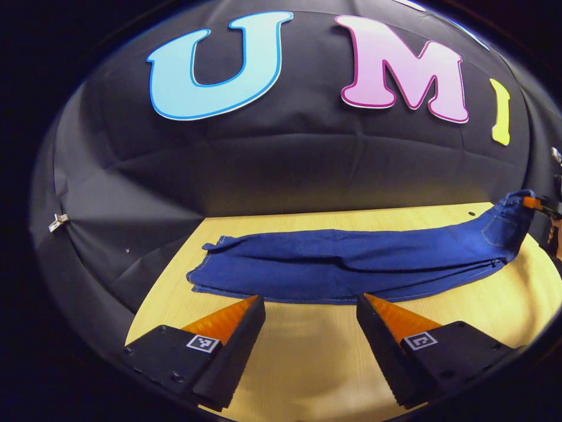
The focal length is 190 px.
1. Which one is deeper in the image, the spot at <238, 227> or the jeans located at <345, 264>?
The spot at <238, 227>
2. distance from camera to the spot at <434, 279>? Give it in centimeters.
Approx. 25 cm
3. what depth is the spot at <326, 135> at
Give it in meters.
Approx. 0.35 m
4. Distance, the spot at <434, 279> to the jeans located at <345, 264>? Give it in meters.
Approx. 0.20 m
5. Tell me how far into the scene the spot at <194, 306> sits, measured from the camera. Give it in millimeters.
Approx. 307 mm
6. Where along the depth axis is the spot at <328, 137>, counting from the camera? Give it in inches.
Approx. 14 in
